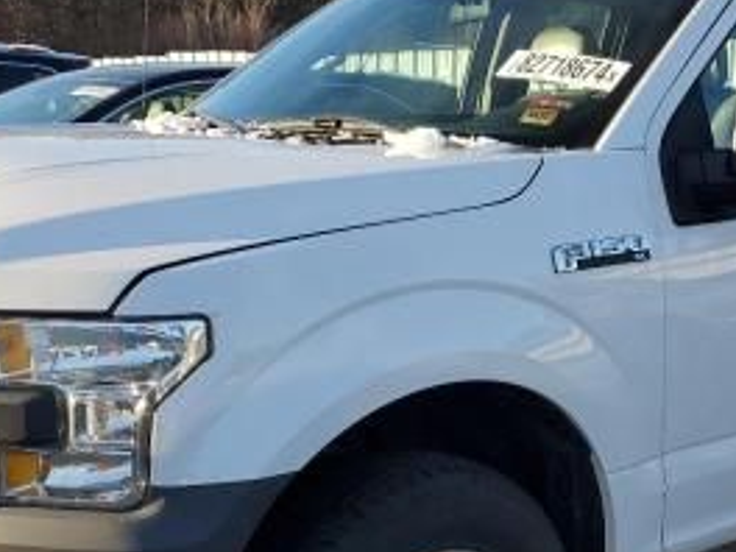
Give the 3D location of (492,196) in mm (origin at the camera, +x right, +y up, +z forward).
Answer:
(259, 165, 2927)

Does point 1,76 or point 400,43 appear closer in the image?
point 400,43

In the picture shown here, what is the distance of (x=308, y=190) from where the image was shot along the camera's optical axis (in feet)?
8.89

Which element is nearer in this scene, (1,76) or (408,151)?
(408,151)

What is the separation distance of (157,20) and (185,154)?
154 feet

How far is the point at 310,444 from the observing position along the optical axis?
2.56 metres

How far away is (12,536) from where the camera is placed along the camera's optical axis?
2.46 m

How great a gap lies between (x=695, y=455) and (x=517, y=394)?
61 centimetres

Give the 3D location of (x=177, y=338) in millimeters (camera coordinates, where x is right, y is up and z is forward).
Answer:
(-330, -110, 2457)

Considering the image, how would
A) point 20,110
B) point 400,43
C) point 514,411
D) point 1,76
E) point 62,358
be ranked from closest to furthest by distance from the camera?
1. point 62,358
2. point 514,411
3. point 400,43
4. point 20,110
5. point 1,76

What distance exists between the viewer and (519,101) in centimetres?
341

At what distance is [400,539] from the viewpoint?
2.69 metres

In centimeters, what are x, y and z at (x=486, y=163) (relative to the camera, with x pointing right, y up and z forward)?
(25, 24, 297)

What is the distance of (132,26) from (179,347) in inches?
1922

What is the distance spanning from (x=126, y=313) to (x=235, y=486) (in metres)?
0.35

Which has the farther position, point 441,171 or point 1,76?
point 1,76

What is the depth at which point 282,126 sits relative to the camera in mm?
3628

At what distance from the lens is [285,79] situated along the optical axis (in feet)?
13.4

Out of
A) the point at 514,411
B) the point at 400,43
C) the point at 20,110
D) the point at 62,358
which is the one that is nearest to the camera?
the point at 62,358

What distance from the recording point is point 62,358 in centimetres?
246

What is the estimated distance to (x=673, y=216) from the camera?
10.6 ft

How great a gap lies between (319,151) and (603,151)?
64cm

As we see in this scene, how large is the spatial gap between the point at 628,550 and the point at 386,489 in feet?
2.61
